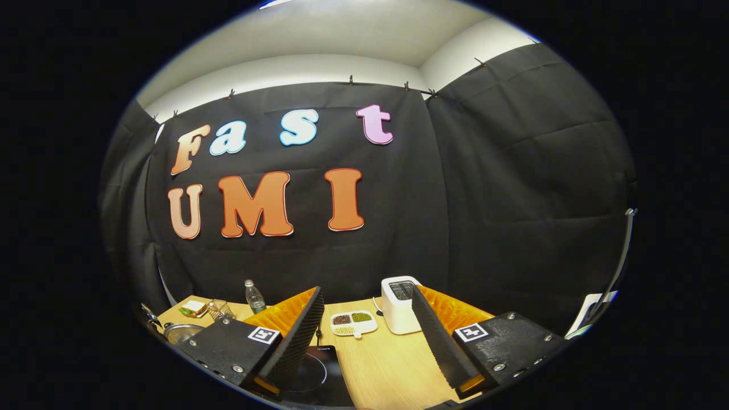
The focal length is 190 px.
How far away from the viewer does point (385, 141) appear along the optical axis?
2.989ft

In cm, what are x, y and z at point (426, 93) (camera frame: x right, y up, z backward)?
(44.5, 97.1, -103.1)

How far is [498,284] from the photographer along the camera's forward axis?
0.58 m

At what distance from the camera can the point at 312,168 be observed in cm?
80.8

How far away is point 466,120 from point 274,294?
1446 mm

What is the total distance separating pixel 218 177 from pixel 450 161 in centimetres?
122.8

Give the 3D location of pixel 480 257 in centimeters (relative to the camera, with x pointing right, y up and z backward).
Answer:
(53.5, -25.6, -70.2)

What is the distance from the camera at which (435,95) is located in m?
1.00

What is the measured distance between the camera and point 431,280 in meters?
0.89

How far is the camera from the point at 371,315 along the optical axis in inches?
22.76

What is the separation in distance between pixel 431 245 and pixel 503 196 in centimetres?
47.1

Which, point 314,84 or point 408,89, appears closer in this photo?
point 314,84

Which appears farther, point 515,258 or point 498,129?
point 498,129

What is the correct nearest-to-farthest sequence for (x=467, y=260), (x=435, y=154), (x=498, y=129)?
(x=498, y=129), (x=467, y=260), (x=435, y=154)

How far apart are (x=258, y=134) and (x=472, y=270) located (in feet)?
4.30

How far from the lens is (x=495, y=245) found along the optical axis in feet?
2.09

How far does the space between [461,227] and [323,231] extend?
2.226 feet

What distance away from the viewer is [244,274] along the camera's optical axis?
68.3 centimetres

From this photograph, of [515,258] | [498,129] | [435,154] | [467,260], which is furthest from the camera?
[435,154]

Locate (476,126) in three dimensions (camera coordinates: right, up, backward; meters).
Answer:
(0.579, 0.490, -0.726)

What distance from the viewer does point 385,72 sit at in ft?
4.11

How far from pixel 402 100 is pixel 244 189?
111.5cm

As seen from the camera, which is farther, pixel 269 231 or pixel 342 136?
pixel 342 136
